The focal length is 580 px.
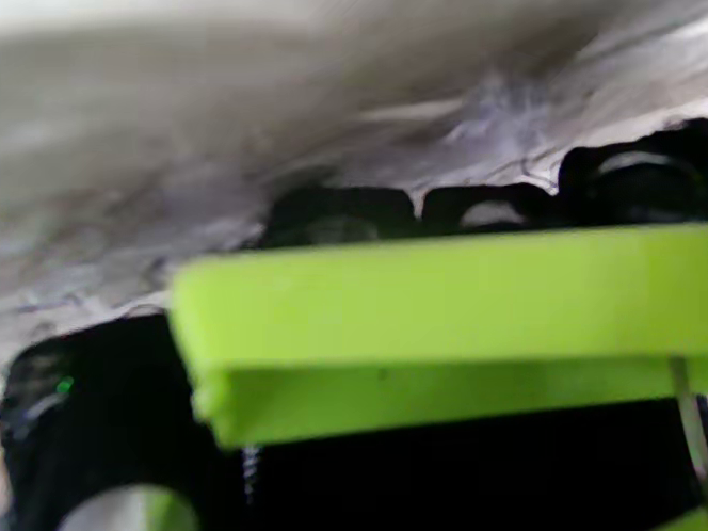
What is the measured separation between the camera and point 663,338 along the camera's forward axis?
0.06m

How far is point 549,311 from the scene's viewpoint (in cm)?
6.6

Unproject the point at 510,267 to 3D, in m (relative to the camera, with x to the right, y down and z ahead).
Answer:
(0.018, 0.000, 0.066)

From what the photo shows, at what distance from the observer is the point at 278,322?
7.2 cm

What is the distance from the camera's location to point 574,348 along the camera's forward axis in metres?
0.07

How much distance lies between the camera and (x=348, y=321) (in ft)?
0.23

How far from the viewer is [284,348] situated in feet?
0.24

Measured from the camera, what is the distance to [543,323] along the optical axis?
66 mm

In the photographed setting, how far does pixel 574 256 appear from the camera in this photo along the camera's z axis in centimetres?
6.5

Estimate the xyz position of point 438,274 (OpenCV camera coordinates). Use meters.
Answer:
(0.010, 0.001, 0.067)

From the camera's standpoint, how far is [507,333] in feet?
0.22
